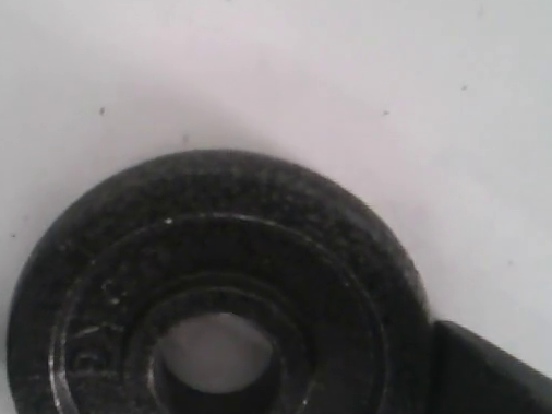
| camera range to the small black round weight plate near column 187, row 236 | 106 mm. |
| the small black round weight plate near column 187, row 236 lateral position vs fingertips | Left 3 mm. |
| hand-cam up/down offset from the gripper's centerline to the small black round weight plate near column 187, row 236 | Up 31 mm. |
